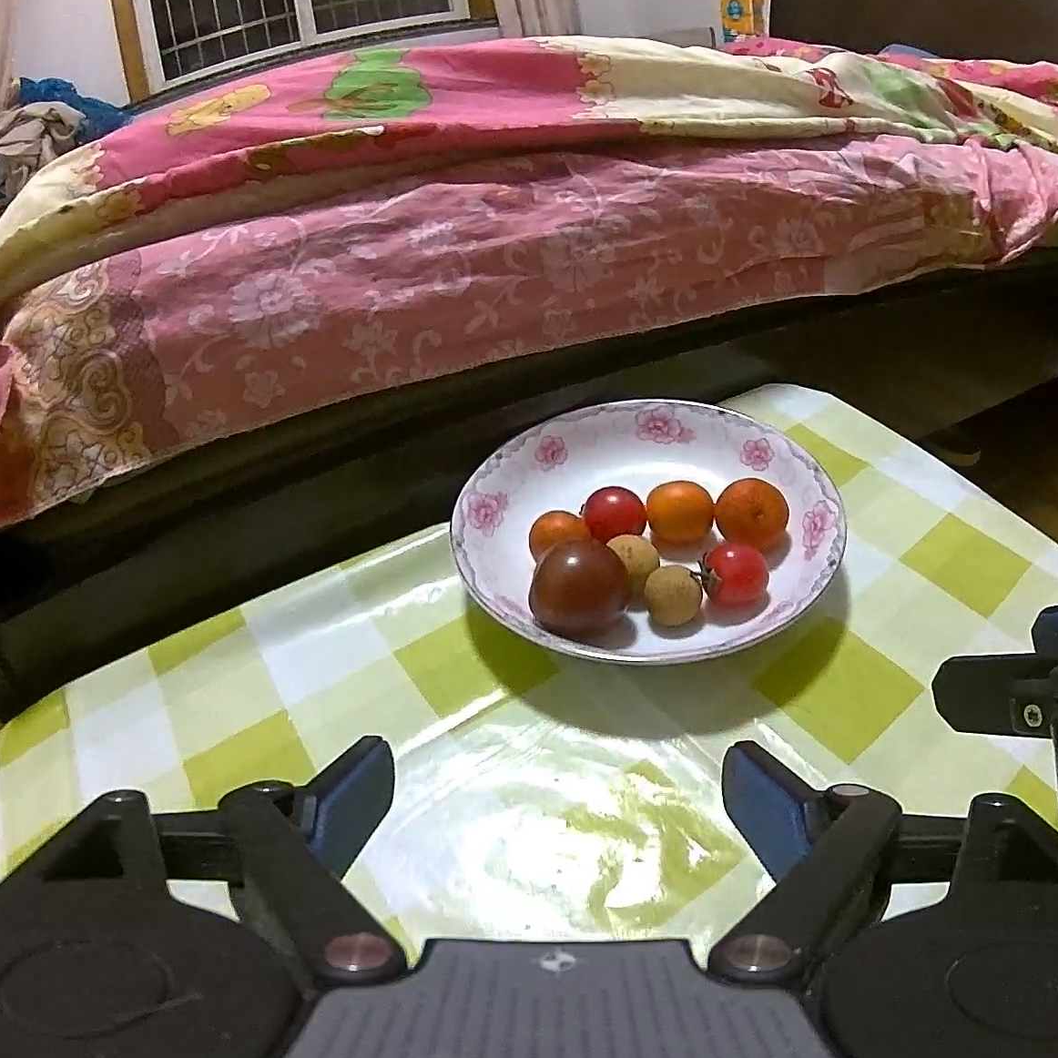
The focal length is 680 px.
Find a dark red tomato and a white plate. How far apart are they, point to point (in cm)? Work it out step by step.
Dark red tomato: at (614, 509), depth ≈ 31.2 cm
White plate: at (629, 443), depth ≈ 37.0 cm
Offset across the image ≈ 4.7 cm
Depth offset = 37.0 - 31.2 = 5.8 cm
Straight-line distance = √(offset across the image² + depth offset²) = √(4.7² + 5.8²) = 7.5 cm
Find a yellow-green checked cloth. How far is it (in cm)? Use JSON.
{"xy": [558, 805], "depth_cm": 24.2}
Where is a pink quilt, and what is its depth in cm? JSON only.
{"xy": [188, 337], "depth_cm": 27.6}
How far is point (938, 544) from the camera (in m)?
0.312
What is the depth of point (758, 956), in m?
0.060
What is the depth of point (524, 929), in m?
0.208
